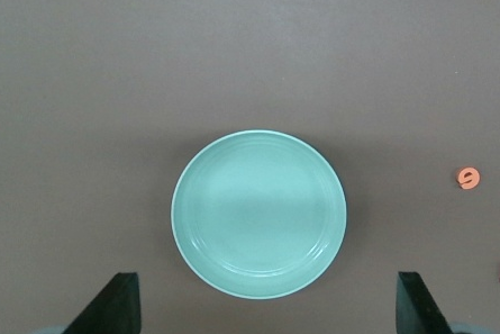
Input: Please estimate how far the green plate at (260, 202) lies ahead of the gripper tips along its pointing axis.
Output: The green plate at (260, 202) is 34.5 cm ahead.
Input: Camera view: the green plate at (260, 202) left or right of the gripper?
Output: The answer is left.
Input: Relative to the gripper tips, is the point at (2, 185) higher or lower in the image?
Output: In the image, the point at (2, 185) appears higher than the gripper tips.
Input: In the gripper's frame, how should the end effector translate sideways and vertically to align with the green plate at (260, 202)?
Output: The gripper should go 3.4 cm left and 6.9 cm down.
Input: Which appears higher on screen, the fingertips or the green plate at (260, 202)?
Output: The green plate at (260, 202) is higher in the camera image.
